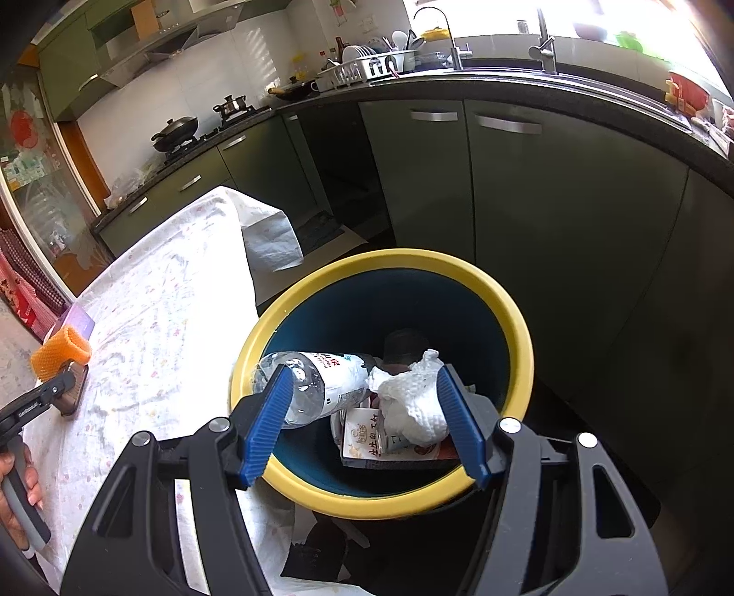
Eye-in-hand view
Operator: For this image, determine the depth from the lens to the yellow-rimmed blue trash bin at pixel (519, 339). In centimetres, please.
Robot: around 17.1 centimetres
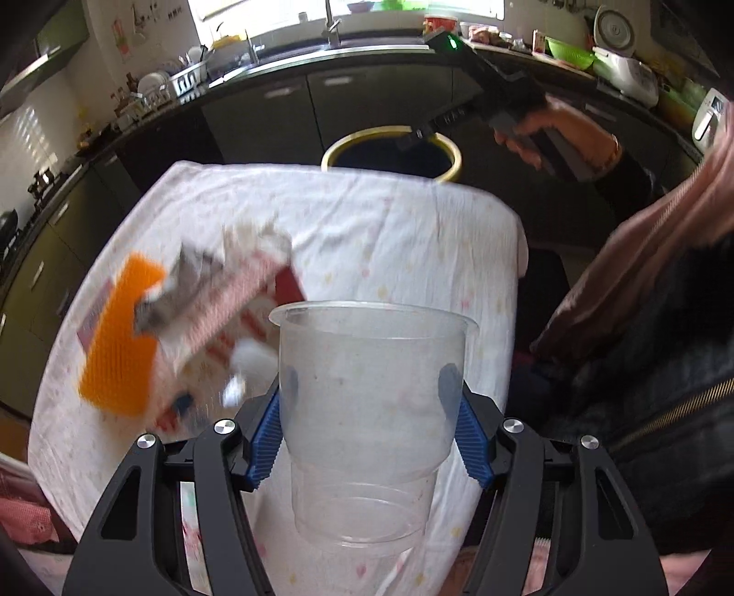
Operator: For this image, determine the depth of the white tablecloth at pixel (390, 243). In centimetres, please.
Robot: around 25.5 centimetres
